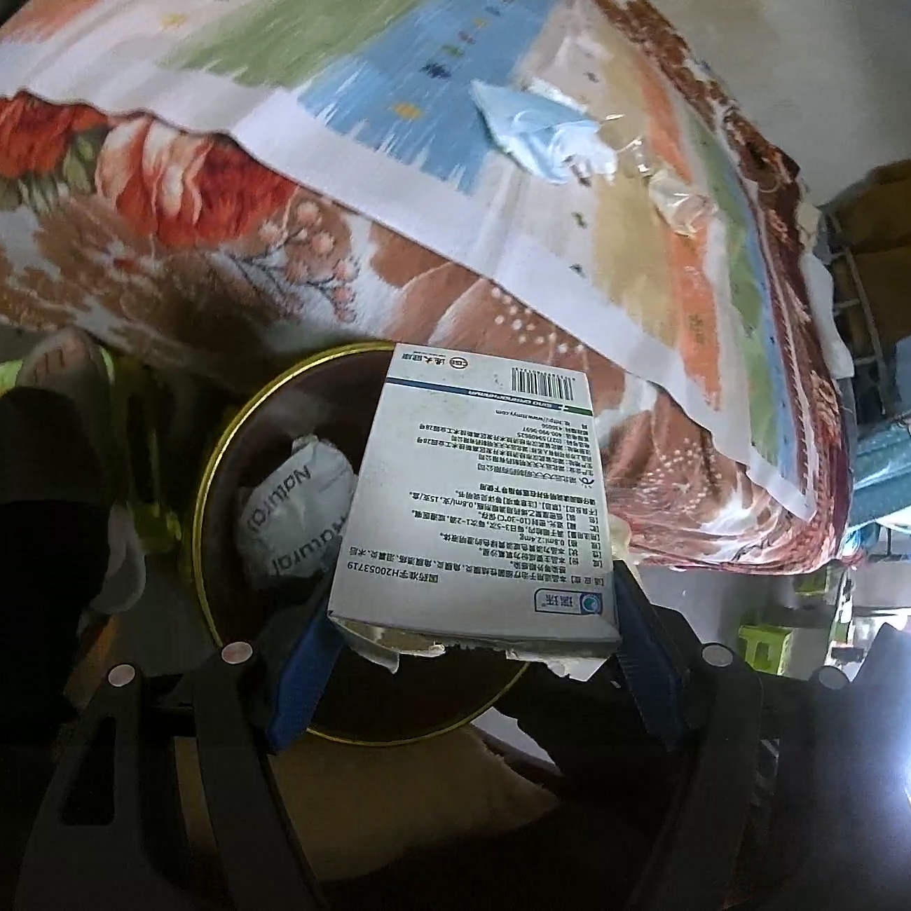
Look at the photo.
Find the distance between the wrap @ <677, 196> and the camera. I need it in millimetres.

364

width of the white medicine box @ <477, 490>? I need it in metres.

0.070

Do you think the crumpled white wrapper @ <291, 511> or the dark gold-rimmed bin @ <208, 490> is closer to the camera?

dark gold-rimmed bin

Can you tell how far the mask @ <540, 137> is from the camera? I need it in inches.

9.1

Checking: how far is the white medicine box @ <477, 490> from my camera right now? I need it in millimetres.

114

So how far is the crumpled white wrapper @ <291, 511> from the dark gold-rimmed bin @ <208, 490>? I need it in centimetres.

20.3

